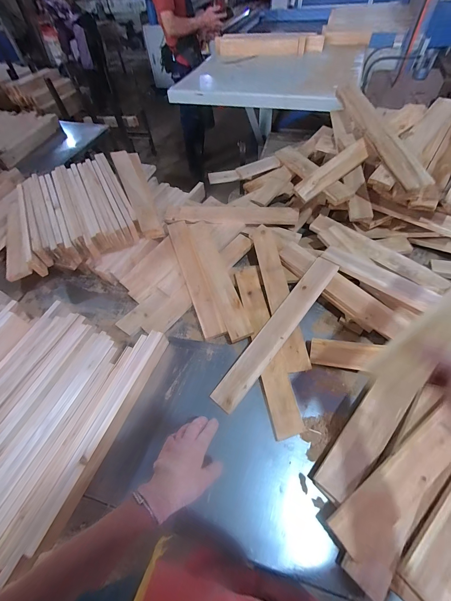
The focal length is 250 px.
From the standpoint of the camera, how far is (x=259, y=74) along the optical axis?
165.7 centimetres

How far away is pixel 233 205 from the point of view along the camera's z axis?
1.031 meters

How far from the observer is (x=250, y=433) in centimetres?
61.4

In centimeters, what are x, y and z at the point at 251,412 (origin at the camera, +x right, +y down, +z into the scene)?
(6.6, 28.1, 63.6)

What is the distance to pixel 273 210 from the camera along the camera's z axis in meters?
0.944

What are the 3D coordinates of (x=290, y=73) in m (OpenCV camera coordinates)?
(0.417, -1.461, 1.631)

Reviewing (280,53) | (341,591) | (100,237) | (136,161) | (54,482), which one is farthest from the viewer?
(280,53)

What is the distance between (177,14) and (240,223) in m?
1.861

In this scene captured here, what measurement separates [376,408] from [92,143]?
216.8cm

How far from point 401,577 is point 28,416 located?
0.838 meters

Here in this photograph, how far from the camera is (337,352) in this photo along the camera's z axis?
26.75 inches

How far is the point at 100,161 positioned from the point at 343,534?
137.1 centimetres

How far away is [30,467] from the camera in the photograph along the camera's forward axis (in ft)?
1.815

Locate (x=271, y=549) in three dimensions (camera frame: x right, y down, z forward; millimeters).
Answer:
(90, 490, 499)

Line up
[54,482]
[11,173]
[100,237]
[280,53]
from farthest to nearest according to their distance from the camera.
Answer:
[280,53]
[11,173]
[100,237]
[54,482]

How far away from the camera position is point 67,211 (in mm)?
897

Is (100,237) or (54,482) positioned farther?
(100,237)

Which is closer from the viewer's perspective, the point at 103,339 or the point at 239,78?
the point at 103,339

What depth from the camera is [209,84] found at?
1.278 m

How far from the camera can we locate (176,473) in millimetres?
434

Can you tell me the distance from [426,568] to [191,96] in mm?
1872

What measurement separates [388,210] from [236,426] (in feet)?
2.817

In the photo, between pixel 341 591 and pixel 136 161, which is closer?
pixel 341 591
